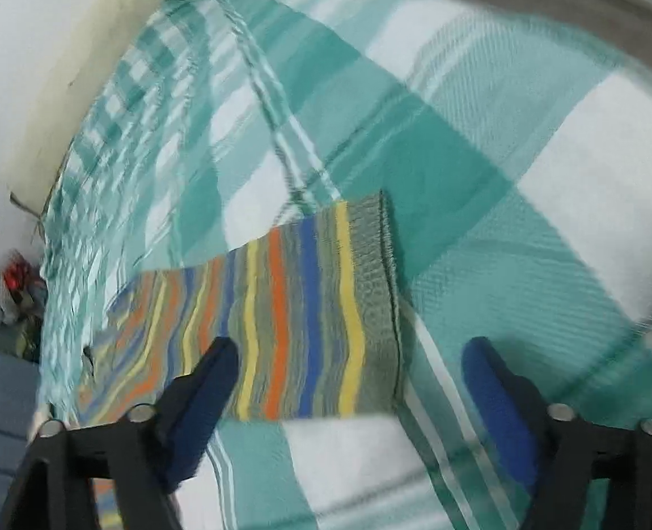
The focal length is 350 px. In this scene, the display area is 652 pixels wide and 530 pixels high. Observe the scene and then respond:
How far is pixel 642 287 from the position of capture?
0.239 feet

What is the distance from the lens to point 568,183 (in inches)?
3.91

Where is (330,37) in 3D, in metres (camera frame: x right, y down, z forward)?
(0.001, -0.192, 0.251)

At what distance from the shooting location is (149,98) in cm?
95.3

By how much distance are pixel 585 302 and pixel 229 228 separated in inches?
9.09

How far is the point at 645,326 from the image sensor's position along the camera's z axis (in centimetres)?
7.2

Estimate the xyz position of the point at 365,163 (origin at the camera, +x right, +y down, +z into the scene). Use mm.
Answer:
(20, -51, 171)

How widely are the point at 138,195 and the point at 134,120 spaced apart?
0.65 m

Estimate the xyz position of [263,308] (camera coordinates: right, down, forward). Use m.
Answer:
(-0.036, 0.026, 0.202)

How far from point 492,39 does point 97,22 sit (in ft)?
4.90

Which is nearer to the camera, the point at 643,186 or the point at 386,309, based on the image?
the point at 643,186

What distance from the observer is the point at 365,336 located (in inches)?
5.79

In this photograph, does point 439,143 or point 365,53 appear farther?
point 365,53

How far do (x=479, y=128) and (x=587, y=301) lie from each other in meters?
0.08

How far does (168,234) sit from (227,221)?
5.69 inches

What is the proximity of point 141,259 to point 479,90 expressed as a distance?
0.43m

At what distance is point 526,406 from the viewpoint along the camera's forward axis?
0.224 ft

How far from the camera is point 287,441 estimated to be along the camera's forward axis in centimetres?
16.6

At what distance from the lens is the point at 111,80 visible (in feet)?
3.35

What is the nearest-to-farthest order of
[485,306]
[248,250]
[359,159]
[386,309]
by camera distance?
1. [485,306]
2. [386,309]
3. [359,159]
4. [248,250]

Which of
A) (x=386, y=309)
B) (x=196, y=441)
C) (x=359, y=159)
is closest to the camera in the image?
(x=196, y=441)

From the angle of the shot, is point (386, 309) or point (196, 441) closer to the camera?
point (196, 441)

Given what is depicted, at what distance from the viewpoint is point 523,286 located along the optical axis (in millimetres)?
109
